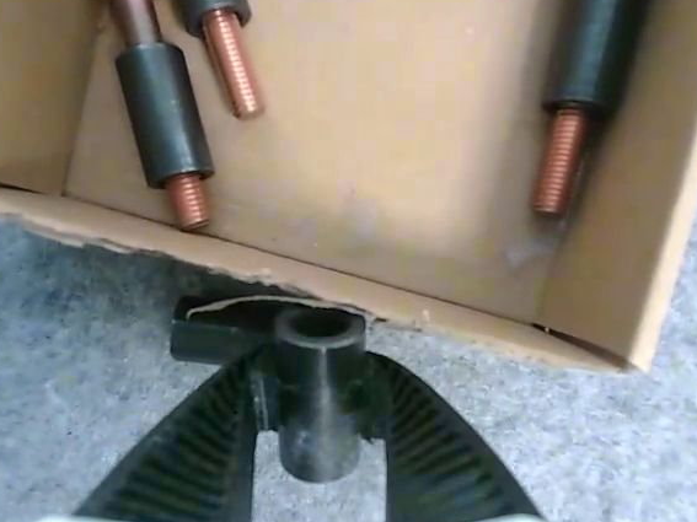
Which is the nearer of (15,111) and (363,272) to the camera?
(15,111)

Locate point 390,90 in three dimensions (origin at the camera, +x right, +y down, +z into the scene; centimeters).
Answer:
(1.2, -4.9, 16.0)

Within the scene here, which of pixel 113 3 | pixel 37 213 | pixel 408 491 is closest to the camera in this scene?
pixel 408 491

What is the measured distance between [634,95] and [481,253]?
2.20 inches

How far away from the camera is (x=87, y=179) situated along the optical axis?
0.532ft

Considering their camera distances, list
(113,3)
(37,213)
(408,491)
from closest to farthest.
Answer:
(408,491), (37,213), (113,3)

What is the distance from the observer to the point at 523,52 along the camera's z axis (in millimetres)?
159

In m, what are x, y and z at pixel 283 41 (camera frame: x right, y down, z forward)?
(-0.019, -0.064, 0.160)

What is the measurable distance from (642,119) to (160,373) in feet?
0.475

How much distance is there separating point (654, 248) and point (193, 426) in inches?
3.70

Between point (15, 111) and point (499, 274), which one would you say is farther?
point (499, 274)

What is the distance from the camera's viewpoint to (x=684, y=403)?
16.1 centimetres

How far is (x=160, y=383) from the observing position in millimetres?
163

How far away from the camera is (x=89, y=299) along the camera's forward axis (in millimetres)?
164

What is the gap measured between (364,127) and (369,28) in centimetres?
2.8

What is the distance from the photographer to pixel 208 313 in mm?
149

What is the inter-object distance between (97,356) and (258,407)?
2.96 inches

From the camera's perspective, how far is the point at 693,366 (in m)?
0.161

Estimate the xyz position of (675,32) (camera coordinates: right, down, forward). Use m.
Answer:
(0.075, -0.052, 0.126)

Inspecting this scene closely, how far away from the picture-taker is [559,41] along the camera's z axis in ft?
0.496

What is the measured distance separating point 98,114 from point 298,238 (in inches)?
2.68

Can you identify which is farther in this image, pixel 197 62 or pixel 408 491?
pixel 197 62

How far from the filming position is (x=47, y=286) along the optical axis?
16.4cm
